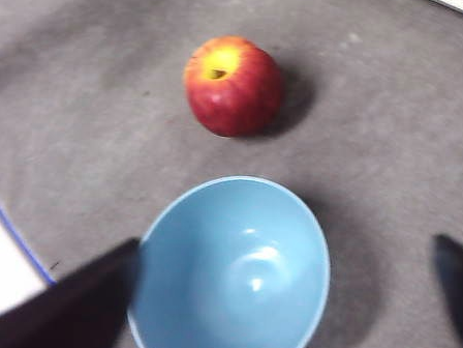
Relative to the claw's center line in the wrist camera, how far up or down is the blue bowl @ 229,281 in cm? 13.3 cm down
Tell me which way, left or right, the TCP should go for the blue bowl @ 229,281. left
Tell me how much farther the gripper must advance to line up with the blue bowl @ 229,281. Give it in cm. 15.6 cm
